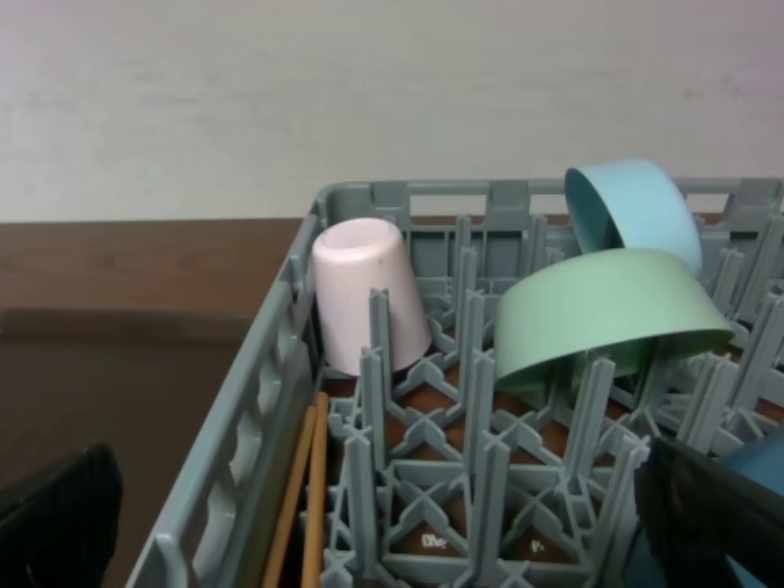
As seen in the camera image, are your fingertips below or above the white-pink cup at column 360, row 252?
below
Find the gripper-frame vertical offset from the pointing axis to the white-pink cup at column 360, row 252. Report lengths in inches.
down by 1.5 in
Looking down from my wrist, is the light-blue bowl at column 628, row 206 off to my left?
no
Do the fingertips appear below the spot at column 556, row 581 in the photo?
no
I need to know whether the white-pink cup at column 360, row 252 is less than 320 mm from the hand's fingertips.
yes
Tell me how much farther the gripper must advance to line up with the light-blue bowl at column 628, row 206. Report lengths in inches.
approximately 9.5 in
